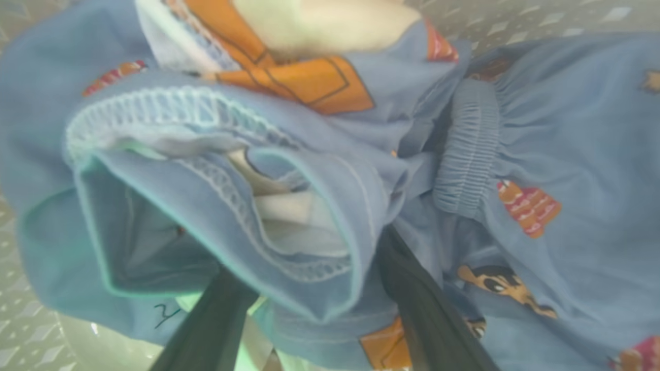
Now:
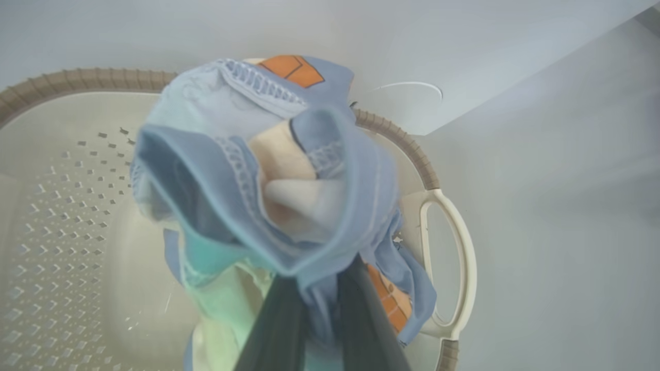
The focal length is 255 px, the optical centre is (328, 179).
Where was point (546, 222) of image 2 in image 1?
out of view
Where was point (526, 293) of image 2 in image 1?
out of view
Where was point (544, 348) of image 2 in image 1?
out of view
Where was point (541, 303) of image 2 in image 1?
out of view
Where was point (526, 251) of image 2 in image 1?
out of view
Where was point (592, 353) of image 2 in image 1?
out of view
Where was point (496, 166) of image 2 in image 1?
out of view
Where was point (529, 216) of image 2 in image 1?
out of view
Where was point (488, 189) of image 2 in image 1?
out of view
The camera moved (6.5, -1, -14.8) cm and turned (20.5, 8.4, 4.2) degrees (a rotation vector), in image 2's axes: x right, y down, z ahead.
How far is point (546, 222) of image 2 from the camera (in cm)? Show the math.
In image 1: out of view, so can't triangulate
Depth by eye ≈ 43.2 cm
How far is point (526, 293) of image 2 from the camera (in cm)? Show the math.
In image 1: out of view, so can't triangulate
Depth by eye ≈ 37.9 cm
